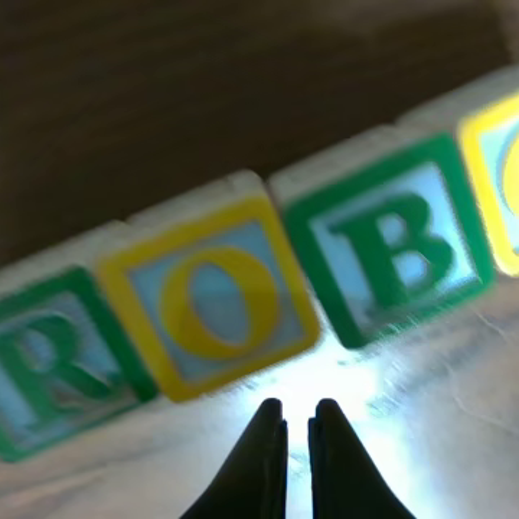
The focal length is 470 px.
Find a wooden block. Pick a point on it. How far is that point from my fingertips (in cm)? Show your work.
Where the fingertips would meet: pixel (290, 425), depth ≈ 9.5 cm
Wooden block: pixel (202, 278), depth ≈ 7.5 cm
Ahead = object depth − fingertip depth = 7.5 − 9.5 = -2.0 cm
Right of the fingertips ≈ -1.4 cm
Down from the fingertips ≈ -3.1 cm
Distance = √(ahead² + right² + down²) = √((-2.0)² + (-1.4)² + (-3.1)²) = 3.9 cm
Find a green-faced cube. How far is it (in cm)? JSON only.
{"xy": [36, 365], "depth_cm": 7.5}
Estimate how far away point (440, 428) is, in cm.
12.7
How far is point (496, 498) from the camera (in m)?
0.137
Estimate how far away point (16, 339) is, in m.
0.074
